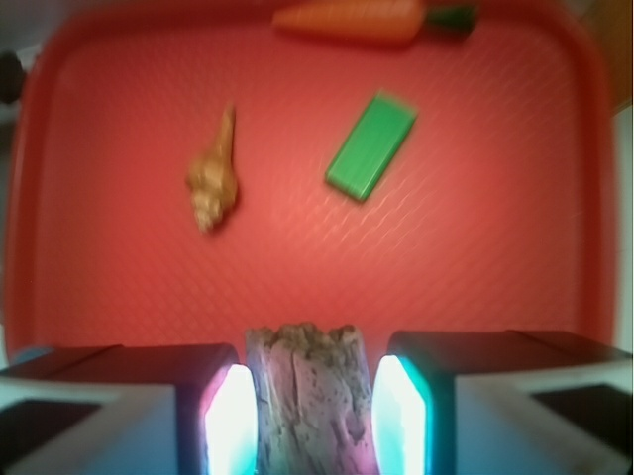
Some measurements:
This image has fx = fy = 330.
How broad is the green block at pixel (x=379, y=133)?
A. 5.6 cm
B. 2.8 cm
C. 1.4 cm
B. 2.8 cm

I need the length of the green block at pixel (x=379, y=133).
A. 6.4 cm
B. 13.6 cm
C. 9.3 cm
A. 6.4 cm

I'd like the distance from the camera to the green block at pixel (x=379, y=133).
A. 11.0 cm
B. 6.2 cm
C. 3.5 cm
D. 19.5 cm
D. 19.5 cm

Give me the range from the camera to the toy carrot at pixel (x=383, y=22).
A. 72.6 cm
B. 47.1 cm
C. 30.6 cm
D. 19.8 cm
D. 19.8 cm

